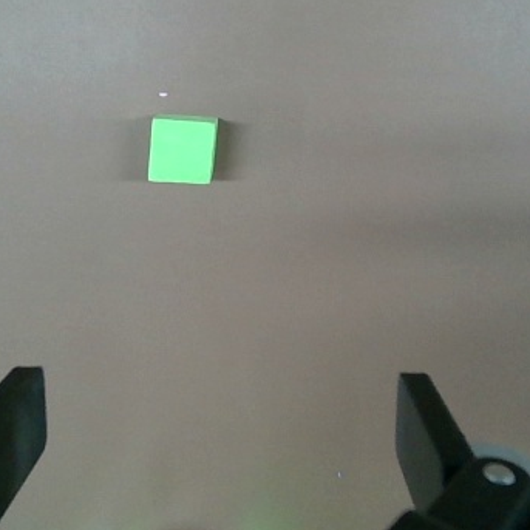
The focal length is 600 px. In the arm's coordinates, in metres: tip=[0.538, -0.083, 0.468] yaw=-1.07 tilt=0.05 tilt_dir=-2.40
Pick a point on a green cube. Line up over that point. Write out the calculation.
Green cube: at (184, 139)
Spot straight below the gripper: (244, 172)
Error right in the picture ≈ -0.055 m
Error up in the picture ≈ 0.041 m
Picture right, in the arm's axes = (cos(yaw), sin(yaw)) = (cos(-1.07), sin(-1.07)) = (0.480, -0.877)
Picture up, in the arm's axes = (-sin(yaw), cos(yaw)) = (0.877, 0.480)
Move = error right × picture right + error up × picture up = -0.055 × (0.480, -0.877) + 0.041 × (0.877, 0.480) = (0.010, 0.068) m
New position = tip + move = (0.538, -0.083) + (0.010, 0.068) = (0.548, -0.015) m
Distance to move = √(0.010² + 0.068²) = 0.069 m
Lined up before moving (within 0.02 m)? 0.069 ≥ 0.02, so no
